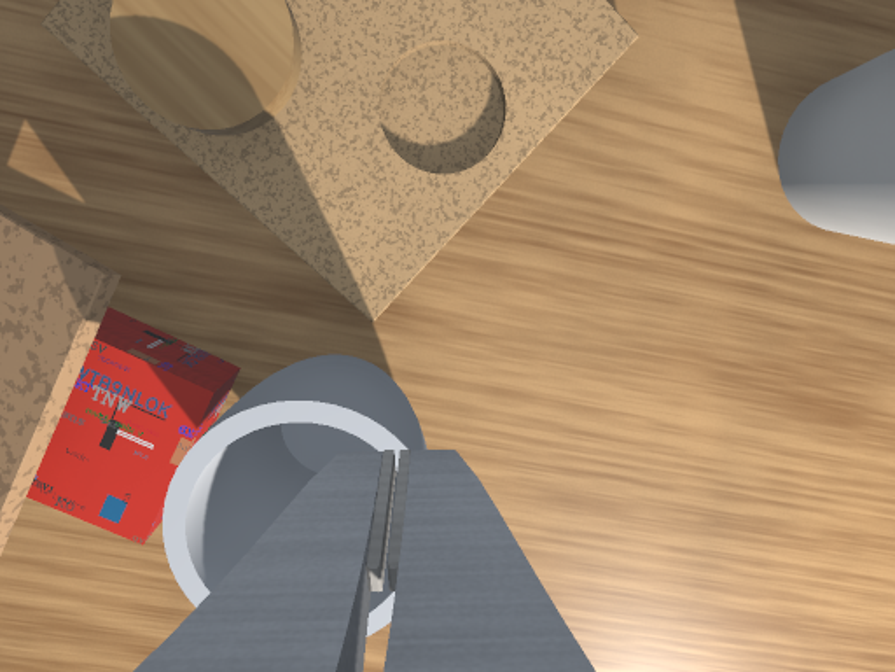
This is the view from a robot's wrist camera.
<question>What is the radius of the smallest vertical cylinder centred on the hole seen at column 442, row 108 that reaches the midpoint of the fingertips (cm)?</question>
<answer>7.5</answer>
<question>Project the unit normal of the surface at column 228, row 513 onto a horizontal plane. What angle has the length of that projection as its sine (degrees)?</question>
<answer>88</answer>
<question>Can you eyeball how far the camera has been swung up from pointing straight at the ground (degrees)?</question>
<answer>11</answer>
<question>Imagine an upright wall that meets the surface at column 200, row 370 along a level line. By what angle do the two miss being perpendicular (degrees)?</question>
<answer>90</answer>
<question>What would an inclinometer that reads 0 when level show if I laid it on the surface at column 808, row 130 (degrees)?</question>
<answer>84</answer>
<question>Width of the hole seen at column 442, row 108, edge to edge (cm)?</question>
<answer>3.9</answer>
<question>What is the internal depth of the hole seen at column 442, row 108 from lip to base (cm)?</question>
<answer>0.6</answer>
